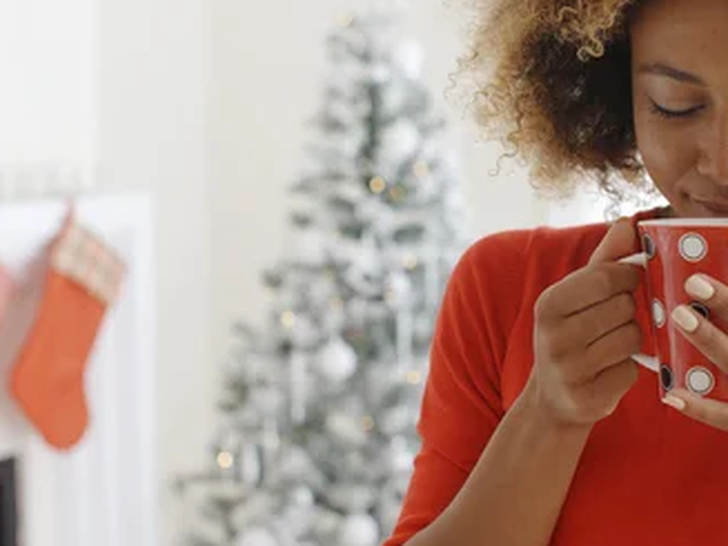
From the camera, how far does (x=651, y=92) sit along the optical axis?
1.01 m

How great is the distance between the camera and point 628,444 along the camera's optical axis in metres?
1.06

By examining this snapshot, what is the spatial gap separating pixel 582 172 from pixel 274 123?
8.80 feet

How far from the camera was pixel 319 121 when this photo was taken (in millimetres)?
3009

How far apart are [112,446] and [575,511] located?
2.33m

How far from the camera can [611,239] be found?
1.00 metres

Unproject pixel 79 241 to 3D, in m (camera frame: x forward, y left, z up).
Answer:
(2.97, 0.57, 0.06)

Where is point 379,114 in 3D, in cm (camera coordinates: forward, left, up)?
(299, -3, 33)

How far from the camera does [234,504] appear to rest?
311cm

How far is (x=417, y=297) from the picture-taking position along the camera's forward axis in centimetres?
302

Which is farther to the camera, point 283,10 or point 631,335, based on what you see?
point 283,10

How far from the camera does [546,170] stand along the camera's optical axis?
126 centimetres

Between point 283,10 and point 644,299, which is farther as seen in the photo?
point 283,10

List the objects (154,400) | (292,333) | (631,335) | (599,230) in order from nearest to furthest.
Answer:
(631,335)
(599,230)
(292,333)
(154,400)

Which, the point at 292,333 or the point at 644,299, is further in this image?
the point at 292,333

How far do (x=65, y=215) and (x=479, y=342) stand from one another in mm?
2052

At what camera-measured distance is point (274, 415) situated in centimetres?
305

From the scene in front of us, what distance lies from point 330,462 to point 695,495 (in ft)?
6.75

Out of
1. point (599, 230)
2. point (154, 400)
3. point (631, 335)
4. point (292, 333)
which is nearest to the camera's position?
point (631, 335)

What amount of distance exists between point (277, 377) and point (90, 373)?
0.44 meters

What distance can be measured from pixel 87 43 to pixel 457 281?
2249 millimetres

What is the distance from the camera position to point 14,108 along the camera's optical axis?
3.04m

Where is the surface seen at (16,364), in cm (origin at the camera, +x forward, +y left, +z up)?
(293, 68, -18)
